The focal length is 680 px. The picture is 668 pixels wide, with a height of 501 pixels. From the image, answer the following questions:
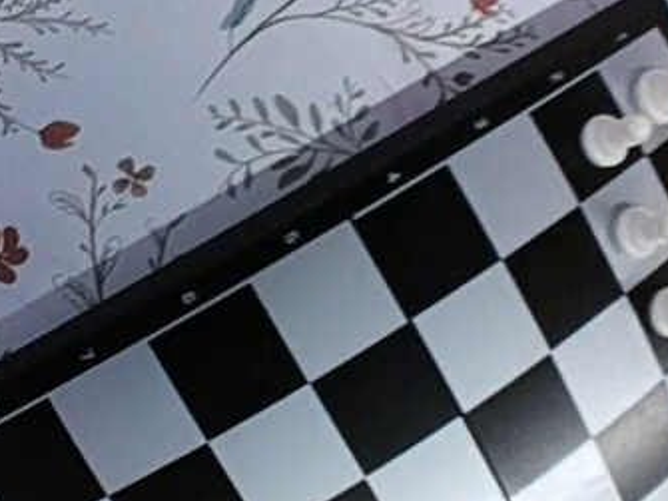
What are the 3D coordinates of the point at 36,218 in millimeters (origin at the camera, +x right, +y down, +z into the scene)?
(-86, -9, 185)

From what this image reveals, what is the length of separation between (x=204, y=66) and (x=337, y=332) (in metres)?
0.088

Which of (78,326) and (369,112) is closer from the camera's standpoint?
(78,326)

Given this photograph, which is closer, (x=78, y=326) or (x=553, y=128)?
(x=78, y=326)

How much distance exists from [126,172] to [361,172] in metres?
0.068

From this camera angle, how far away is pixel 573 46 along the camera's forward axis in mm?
201

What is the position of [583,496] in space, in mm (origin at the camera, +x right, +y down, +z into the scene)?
(79, 76, 194)

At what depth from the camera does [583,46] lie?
202mm

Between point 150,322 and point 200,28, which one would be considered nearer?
point 150,322

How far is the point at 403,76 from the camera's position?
8.15 inches

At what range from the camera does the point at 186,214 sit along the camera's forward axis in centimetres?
19.3

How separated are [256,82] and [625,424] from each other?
15.6 cm

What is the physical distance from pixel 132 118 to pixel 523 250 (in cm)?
12.1

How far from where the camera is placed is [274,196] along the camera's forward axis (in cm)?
19.8

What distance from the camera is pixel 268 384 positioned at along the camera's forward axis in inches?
7.05

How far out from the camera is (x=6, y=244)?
183mm

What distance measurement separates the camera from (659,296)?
0.649 feet

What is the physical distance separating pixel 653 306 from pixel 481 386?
6.2 centimetres

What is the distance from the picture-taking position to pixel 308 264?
183mm

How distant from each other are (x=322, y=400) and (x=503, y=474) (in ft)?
0.196

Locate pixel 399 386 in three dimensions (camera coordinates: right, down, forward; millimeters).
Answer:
(19, 37, 185)
